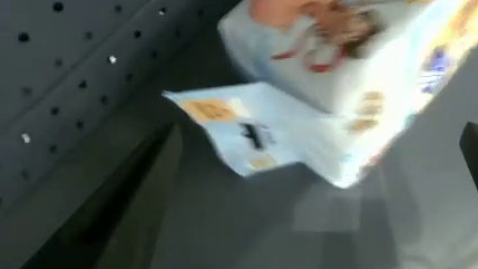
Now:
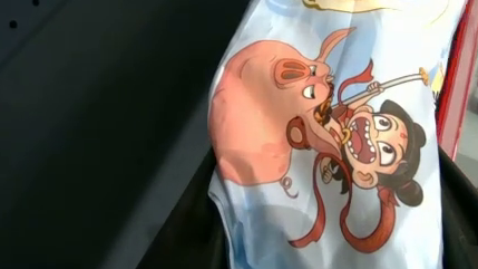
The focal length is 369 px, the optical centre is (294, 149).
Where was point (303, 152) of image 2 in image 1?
moved
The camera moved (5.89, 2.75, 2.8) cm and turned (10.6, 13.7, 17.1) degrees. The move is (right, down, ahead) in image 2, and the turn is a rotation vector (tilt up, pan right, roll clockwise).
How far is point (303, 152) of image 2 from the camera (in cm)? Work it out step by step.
Match in image 1: it moved, so can't triangulate
Estimated depth ≈ 8.6 cm
